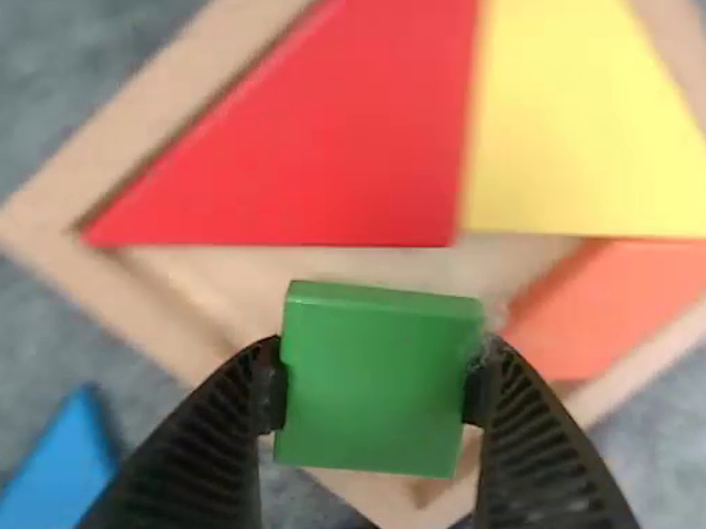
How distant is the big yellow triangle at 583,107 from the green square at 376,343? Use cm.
Straight line: 6.3 centimeters.

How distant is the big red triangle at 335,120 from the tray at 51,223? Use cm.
Straight line: 5.4 centimeters.

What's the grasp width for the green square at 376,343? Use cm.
Around 3.5 centimeters across.

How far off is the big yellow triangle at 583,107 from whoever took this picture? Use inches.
Roughly 5.0 inches from the viewpoint.

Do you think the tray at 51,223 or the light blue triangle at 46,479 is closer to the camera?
The tray is closer.

